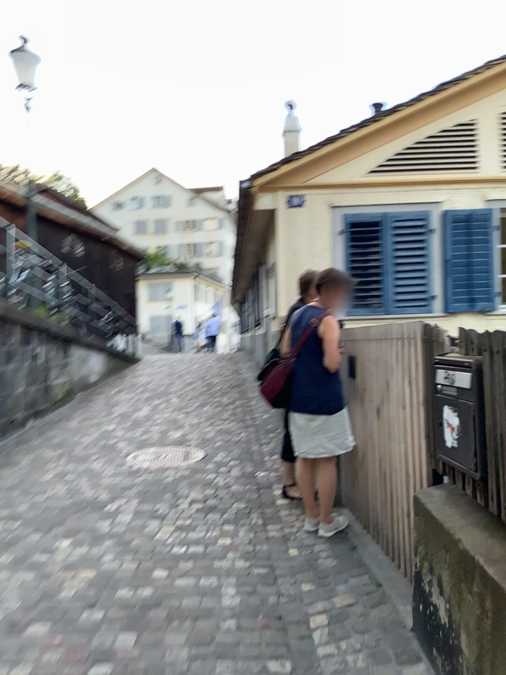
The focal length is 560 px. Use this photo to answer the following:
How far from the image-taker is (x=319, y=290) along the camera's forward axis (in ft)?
11.3

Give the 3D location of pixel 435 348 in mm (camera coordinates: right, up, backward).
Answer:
(687, -67, -2109)

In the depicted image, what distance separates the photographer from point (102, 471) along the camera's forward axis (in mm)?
4535

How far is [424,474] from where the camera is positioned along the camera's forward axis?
2271 millimetres

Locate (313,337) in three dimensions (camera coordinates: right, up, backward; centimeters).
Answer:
(37, -4, -337)

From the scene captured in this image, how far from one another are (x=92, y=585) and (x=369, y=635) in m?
1.34

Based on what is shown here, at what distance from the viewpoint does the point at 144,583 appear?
2.78 meters

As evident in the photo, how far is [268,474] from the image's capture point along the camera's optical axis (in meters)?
4.50

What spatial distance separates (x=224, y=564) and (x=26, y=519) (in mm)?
1413

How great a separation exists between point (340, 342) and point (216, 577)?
4.80 ft

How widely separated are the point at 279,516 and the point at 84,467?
1886 mm

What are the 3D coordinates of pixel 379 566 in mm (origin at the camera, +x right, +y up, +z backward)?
(632, -1172, -2785)

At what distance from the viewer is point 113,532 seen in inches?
133

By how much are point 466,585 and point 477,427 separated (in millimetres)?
486

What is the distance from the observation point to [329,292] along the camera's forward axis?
3.41m

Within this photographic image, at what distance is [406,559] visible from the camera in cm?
245

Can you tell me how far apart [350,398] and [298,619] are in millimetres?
1329

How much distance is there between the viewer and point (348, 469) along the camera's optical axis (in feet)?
12.0
